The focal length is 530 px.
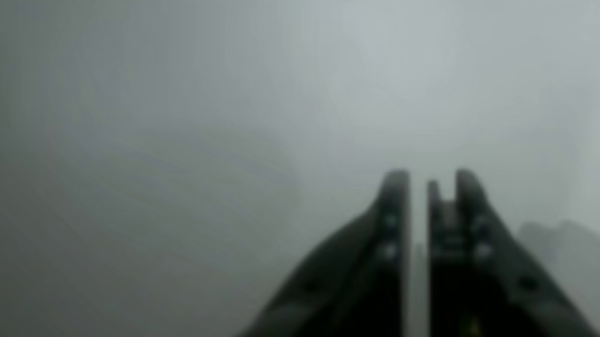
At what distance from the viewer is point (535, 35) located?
150 millimetres

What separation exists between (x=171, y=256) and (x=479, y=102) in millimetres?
129

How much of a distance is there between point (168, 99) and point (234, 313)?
0.268 ft

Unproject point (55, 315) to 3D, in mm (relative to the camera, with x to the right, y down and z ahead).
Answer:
(-100, 63, 244)

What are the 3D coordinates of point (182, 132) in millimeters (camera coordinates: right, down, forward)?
(-41, -12, 209)

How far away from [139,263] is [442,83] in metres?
0.136

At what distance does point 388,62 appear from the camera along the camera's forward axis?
0.171m

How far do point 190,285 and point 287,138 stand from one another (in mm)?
69

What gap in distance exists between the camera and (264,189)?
0.636 feet

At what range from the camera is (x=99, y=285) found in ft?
0.759

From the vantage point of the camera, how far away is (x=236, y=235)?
0.200 meters

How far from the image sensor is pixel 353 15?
6.97 inches

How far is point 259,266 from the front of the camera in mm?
196

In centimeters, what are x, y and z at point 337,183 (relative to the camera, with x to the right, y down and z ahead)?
(1.3, 0.5, 18.0)

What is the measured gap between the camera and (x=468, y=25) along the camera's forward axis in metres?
0.159

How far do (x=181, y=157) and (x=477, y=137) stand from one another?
0.360 feet

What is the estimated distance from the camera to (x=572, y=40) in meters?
0.145

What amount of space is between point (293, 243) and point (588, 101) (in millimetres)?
108
